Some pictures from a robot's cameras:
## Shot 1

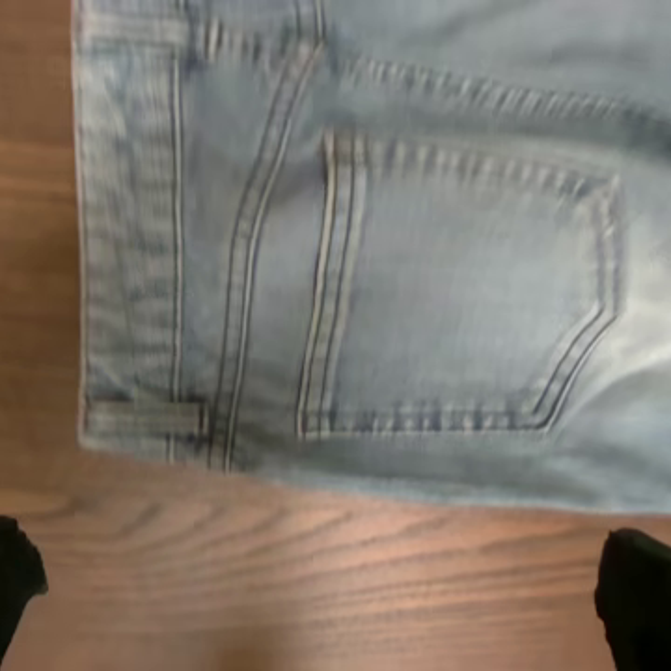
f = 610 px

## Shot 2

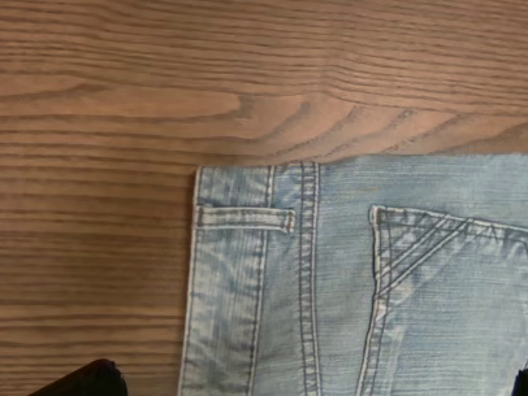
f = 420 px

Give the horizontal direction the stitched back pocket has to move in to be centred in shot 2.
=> left
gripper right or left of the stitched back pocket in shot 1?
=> left
